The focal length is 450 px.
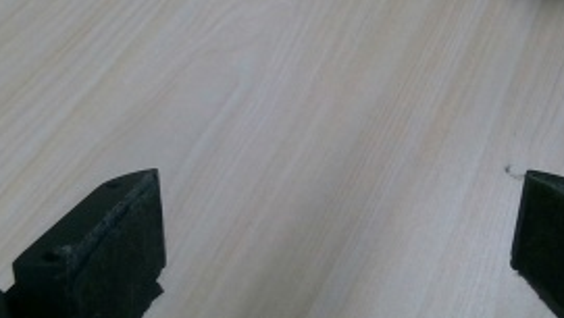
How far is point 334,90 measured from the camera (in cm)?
23.1

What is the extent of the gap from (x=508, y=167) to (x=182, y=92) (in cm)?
16.5

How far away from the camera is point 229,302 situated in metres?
0.19

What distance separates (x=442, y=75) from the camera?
23.7 centimetres

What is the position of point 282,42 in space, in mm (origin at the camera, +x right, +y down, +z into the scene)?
(0, -62, 241)

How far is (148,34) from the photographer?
0.24 m

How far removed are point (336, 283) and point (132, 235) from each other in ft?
0.41

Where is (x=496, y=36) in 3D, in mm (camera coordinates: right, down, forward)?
(121, -69, 249)

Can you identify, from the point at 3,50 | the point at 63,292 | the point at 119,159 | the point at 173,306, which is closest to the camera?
the point at 63,292

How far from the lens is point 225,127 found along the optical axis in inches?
8.65

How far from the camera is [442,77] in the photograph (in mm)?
237

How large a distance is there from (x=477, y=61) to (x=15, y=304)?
0.24m

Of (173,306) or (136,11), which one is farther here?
(136,11)

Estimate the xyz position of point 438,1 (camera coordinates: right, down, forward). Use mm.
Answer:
(90, -91, 258)

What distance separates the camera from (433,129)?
8.83 inches

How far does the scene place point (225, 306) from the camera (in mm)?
187

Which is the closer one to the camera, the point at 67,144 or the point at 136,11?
the point at 67,144

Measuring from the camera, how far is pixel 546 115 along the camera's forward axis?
0.23 metres

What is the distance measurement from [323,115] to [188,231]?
86mm

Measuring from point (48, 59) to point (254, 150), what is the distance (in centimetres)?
11.5

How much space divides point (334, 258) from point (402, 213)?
0.128 ft

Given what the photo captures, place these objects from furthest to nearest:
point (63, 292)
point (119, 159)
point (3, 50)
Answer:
point (3, 50), point (119, 159), point (63, 292)

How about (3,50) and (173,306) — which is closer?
(173,306)
